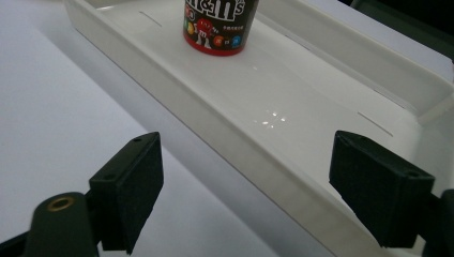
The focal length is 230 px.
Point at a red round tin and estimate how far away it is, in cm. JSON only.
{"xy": [217, 18], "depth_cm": 19.2}
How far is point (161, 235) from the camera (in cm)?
12.3
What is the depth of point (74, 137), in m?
0.145
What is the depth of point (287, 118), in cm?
19.4
